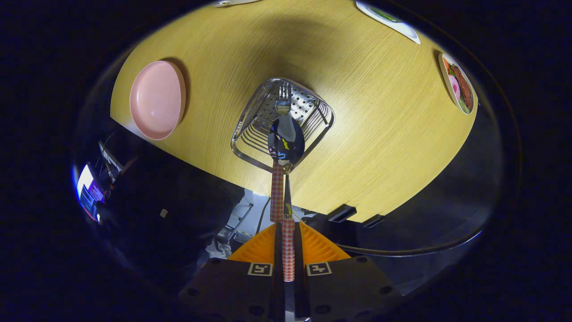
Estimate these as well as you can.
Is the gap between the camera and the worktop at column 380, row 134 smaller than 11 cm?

No.

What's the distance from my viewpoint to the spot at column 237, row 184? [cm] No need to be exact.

33 cm.

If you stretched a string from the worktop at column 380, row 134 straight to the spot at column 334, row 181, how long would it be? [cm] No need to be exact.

14 cm.

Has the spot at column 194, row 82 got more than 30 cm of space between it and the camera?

No.

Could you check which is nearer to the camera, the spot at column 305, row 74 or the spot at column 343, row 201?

The spot at column 305, row 74.

